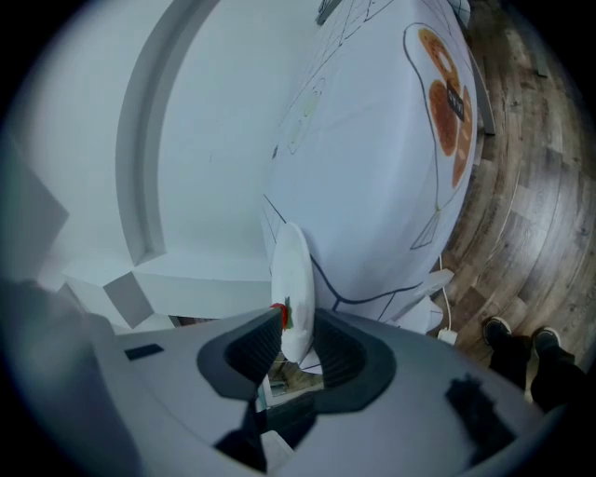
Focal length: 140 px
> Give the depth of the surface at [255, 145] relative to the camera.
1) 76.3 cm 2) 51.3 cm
2
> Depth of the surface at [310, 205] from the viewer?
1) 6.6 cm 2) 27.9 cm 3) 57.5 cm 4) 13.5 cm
4
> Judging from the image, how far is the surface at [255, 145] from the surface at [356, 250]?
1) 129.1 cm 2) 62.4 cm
2
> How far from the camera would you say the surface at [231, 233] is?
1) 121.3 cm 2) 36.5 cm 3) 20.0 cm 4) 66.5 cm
4
